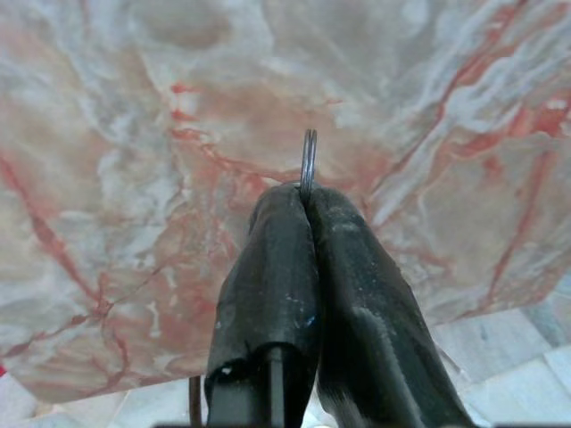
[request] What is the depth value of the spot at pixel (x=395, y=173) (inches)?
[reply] 14.7
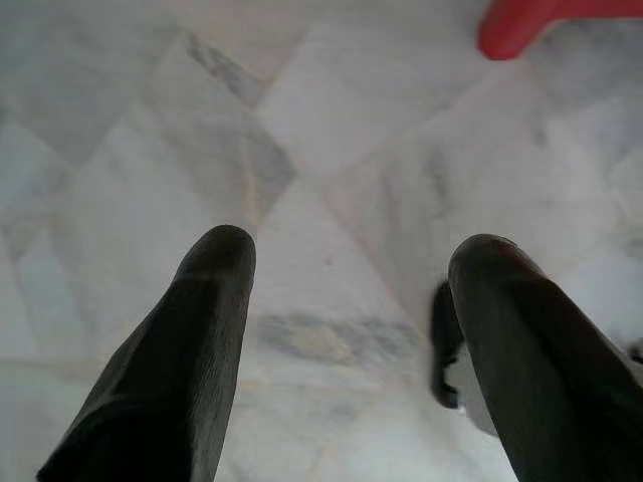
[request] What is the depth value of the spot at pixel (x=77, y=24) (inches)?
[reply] 34.0
